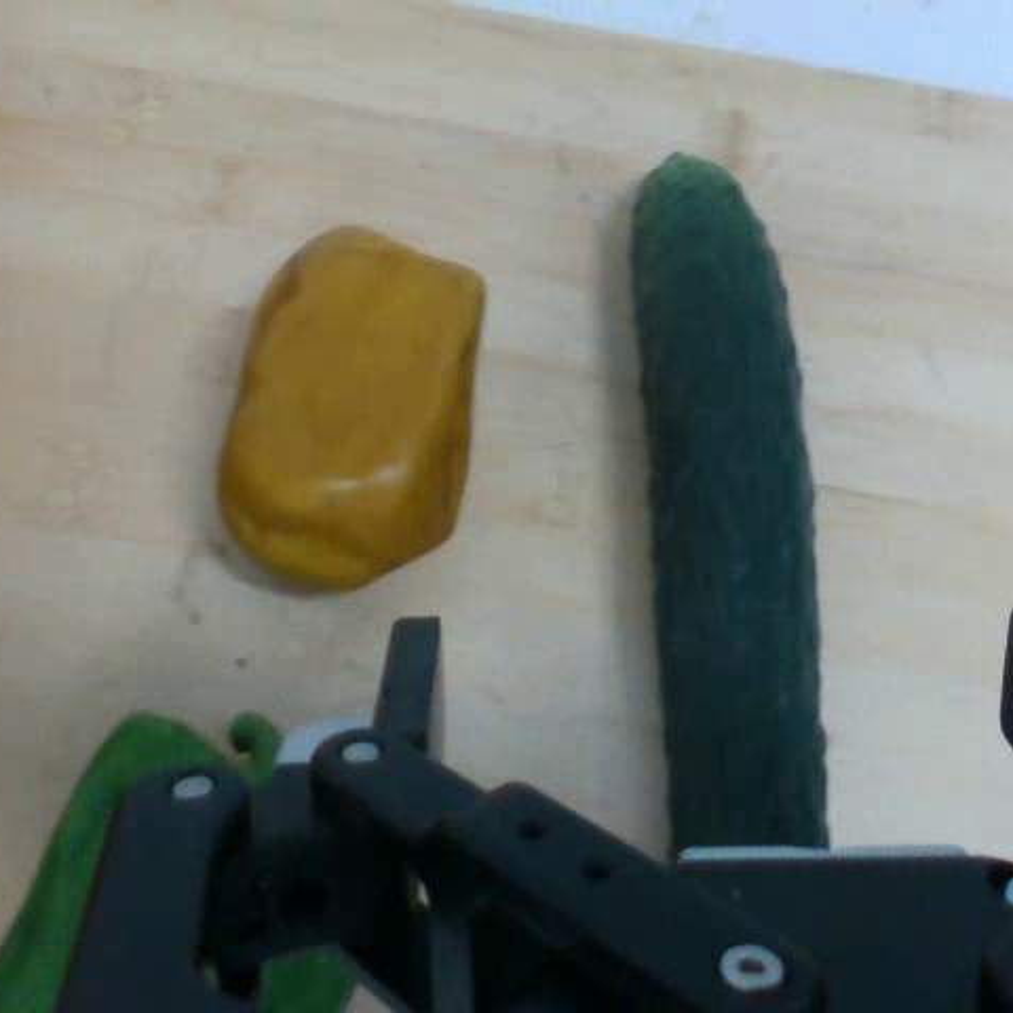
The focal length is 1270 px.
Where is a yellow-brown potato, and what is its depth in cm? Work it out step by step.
Pixel: (351, 412)
Edge pixels: (316, 586), (393, 240)
Apparent size = sqrt((393 - 316)^2 + (586 - 240)^2) = 354 px
True size ≈ 8.6 cm
Distance from the camera = focal length * true size / apparent size = 1270 * 8.6 / 354 = 30.9 cm
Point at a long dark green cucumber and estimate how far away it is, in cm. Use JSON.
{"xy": [731, 486], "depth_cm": 29.7}
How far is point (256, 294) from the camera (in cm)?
35.2
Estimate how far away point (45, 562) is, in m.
0.316
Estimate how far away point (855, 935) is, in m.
0.108
